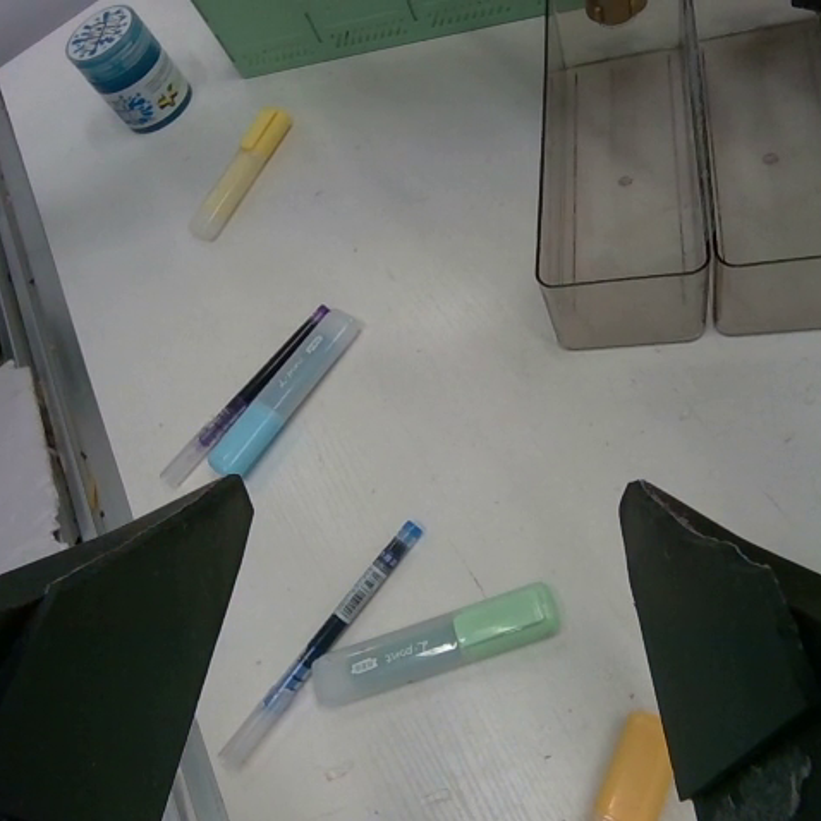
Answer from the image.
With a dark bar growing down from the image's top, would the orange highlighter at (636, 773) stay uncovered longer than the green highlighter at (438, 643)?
yes
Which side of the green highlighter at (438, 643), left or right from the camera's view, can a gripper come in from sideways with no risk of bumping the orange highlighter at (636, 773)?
left
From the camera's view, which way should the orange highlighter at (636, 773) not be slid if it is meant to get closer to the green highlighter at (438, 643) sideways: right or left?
right
